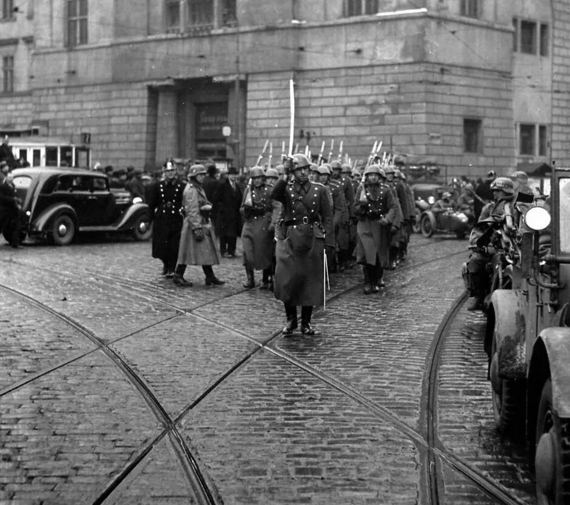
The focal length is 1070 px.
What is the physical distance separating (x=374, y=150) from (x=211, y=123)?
1291 cm

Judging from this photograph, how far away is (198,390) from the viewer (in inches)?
295

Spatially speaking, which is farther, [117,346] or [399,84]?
[399,84]

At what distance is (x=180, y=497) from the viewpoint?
4.98m

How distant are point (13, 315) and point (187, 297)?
8.51 feet

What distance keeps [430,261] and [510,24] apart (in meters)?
23.1

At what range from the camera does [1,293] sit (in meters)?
13.3

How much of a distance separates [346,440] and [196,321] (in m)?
5.17

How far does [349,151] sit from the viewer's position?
38.6 m

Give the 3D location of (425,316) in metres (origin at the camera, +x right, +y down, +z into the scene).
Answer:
(1.53, 0.70, 11.64)

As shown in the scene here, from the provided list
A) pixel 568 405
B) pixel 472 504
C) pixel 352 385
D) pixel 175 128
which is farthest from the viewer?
pixel 175 128

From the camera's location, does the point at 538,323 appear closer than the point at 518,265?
Yes

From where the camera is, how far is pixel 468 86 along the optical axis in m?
38.3

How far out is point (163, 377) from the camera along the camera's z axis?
26.2ft

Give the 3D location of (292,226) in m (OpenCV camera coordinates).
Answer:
(0.07, -0.25, 10.47)

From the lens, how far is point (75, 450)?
5844 mm

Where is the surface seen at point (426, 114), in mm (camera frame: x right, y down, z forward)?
(4928, -4789, 36937)

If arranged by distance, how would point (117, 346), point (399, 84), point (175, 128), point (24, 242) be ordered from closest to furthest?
point (117, 346) → point (24, 242) → point (399, 84) → point (175, 128)

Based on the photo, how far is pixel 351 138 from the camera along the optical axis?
127ft

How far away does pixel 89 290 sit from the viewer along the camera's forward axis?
45.8 feet

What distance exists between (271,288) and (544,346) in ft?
32.8

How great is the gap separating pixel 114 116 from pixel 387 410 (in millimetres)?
40355

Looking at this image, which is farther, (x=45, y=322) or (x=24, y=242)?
(x=24, y=242)
